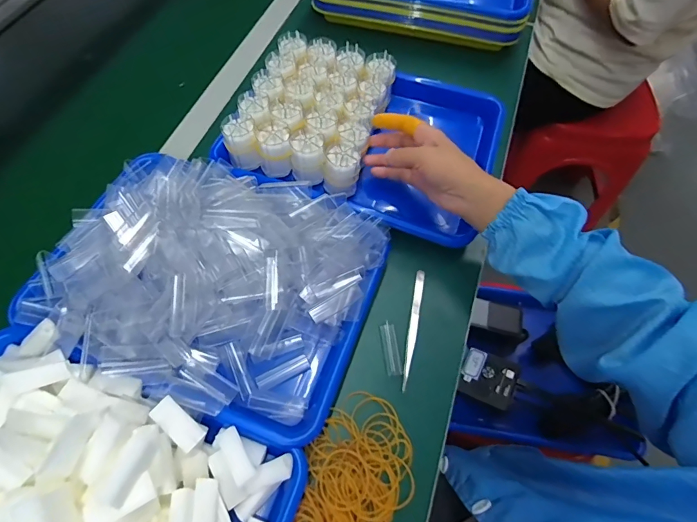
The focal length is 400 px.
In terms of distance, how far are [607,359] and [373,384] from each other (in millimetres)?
213

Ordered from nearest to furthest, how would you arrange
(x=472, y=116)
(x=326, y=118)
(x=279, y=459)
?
(x=279, y=459)
(x=326, y=118)
(x=472, y=116)

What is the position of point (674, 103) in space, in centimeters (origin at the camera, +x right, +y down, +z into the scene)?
(112.3, -54.4, 143.9)

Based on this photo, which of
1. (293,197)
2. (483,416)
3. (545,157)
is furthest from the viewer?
(545,157)

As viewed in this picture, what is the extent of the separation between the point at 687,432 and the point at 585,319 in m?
0.111

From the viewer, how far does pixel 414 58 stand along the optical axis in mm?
724

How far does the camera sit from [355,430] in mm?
375

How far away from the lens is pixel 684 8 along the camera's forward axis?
2.336 ft

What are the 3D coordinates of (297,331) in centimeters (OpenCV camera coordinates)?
(-5.3, 7.2, 41.4)

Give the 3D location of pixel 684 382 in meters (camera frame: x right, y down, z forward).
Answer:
(0.246, 0.089, 0.305)

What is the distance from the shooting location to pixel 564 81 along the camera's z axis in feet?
3.060

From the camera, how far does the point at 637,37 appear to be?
0.753 meters

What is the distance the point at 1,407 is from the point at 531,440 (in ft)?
2.096

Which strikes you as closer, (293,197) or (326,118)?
(293,197)

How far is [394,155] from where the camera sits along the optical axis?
0.457 m

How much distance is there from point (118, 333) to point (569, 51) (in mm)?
1017

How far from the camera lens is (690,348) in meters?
0.308

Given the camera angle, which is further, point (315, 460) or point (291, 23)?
point (291, 23)

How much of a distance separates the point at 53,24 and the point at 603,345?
2.098m

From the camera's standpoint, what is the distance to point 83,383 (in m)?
0.345

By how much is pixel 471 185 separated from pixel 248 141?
9.99 inches

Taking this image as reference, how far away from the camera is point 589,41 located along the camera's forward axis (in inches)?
34.11

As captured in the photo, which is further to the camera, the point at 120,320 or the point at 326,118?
the point at 326,118
